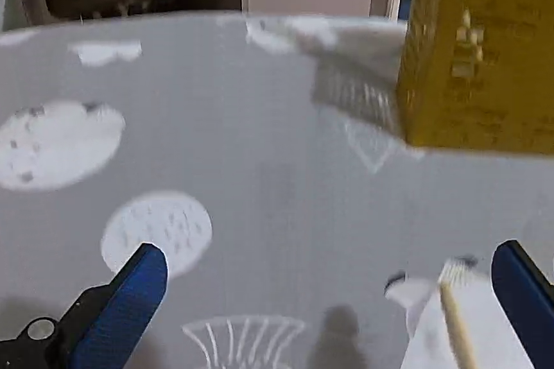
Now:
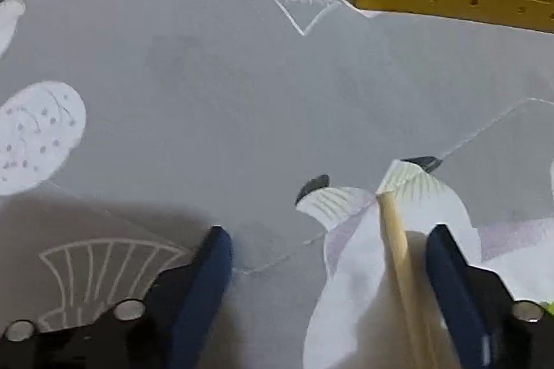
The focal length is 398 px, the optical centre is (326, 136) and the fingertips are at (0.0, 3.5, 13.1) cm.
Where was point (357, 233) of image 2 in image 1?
[427, 309]
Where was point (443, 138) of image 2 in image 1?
[479, 242]
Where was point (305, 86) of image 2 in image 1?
[382, 209]
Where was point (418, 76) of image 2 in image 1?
[458, 199]
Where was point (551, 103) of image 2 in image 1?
[552, 214]
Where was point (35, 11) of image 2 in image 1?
[135, 124]
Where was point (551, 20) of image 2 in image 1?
[552, 147]
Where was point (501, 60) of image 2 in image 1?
[516, 183]
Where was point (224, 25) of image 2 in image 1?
[314, 160]
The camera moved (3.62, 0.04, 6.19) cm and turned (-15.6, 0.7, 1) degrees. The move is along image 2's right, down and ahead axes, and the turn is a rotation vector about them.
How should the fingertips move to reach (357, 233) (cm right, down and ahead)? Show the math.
Same point in image 1: (427, 309)
Lens distortion: too large to triangulate
Estimated depth ≈ 12.6 cm
Right of the camera = (x - centre x) × depth / focal length = (357 - 326) × 12.6 / 398 = 1.0 cm
Down from the camera = (y - centre y) × depth / focal length = (233 - 136) × 12.6 / 398 = 3.1 cm
From the fingertips = (right, down, depth) - fingertips = (1.0, 3.1, 12.6) - (0.0, 3.5, 13.1) = (1.0, -0.4, -0.5) cm
Between the fingers? yes
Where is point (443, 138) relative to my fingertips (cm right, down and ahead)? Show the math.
Same point in image 1: (479, 242)
Lens distortion: too large to triangulate
Estimated depth ≈ 15.0 cm
Right of the camera = (x - centre x) × depth / focal length = (443 - 326) × 15.0 / 398 = 4.4 cm
Down from the camera = (y - centre y) × depth / focal length = (138 - 136) × 15.0 / 398 = 0.1 cm
From the fingertips = (right, down, depth) - fingertips = (4.4, 0.1, 15.0) - (0.0, 3.5, 13.1) = (4.4, -3.4, 1.9) cm
Between the fingers? no
